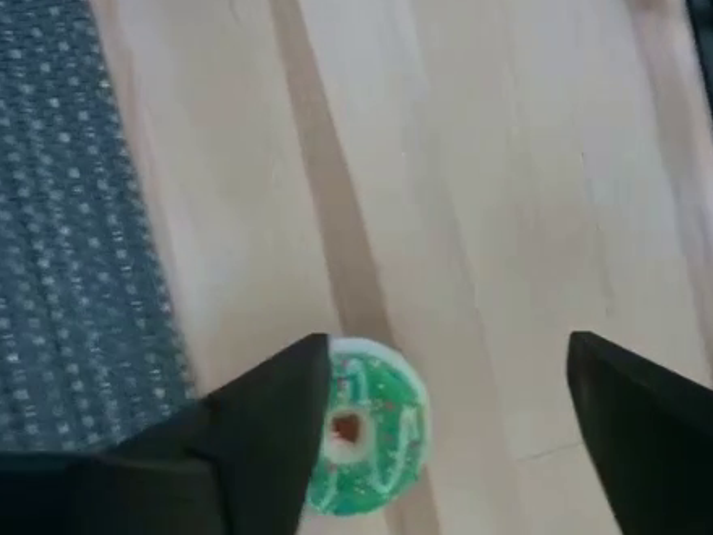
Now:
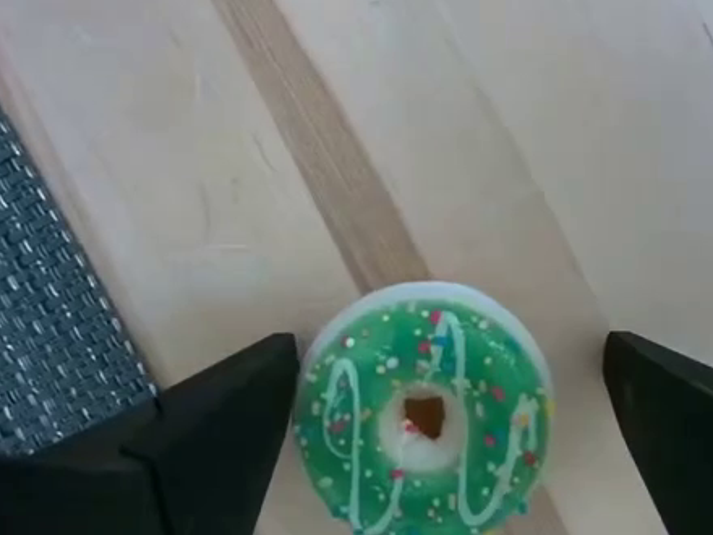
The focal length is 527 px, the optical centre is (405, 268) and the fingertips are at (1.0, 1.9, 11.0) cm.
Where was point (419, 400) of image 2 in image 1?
[342, 418]
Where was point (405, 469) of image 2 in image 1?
[338, 463]
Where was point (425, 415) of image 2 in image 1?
[346, 427]
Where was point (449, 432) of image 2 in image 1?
[363, 435]
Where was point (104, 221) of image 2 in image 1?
[181, 246]
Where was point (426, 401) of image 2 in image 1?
[346, 418]
